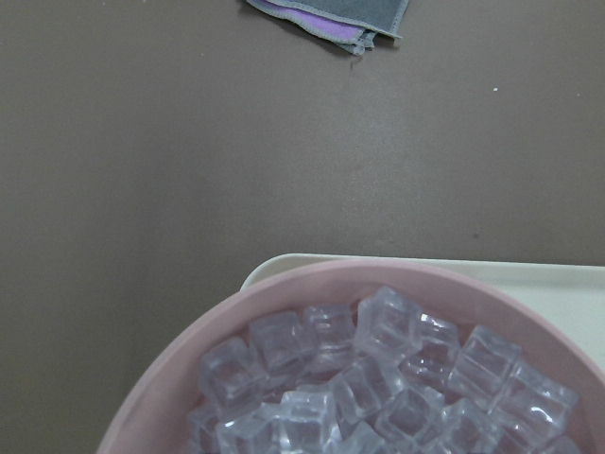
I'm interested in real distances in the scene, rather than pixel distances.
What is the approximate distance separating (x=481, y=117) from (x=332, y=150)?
4.50 inches

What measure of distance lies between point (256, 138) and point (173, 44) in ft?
0.365

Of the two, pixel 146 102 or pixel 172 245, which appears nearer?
pixel 172 245

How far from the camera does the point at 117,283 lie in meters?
0.273

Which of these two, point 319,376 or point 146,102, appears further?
point 146,102

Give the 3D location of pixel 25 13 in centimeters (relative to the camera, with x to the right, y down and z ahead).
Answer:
(-22.9, -17.5, 35.9)

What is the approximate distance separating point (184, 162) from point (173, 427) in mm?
181

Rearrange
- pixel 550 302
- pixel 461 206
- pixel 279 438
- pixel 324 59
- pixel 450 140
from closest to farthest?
pixel 279 438
pixel 550 302
pixel 461 206
pixel 450 140
pixel 324 59

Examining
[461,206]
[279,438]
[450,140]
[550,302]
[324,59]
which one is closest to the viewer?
[279,438]

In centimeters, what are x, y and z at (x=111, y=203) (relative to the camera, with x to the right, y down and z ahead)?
(-12.9, -1.5, 29.4)

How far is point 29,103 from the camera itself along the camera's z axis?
1.062 ft

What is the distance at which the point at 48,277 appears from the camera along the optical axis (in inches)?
10.78

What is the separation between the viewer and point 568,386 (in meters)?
0.169

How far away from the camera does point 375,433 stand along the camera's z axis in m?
0.182

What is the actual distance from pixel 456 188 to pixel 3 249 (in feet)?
0.988

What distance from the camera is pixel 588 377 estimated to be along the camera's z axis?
0.526 ft

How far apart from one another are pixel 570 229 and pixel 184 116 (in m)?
0.278

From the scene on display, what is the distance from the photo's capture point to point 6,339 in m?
0.259

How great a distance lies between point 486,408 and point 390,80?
241 mm

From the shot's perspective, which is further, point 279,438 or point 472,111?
point 472,111

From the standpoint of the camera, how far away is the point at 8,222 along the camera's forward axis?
0.288 meters

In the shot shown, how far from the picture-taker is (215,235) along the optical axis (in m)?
0.285

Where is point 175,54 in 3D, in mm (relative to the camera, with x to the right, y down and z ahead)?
(-101, -134, 343)
